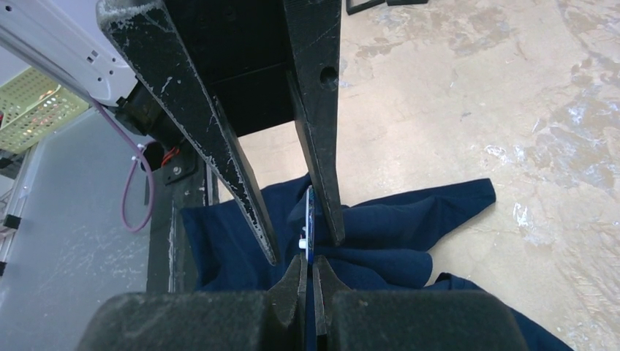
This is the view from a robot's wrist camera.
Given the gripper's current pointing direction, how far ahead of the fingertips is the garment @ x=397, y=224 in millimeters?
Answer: Approx. 138 millimetres.
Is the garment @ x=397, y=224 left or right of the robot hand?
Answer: Right.
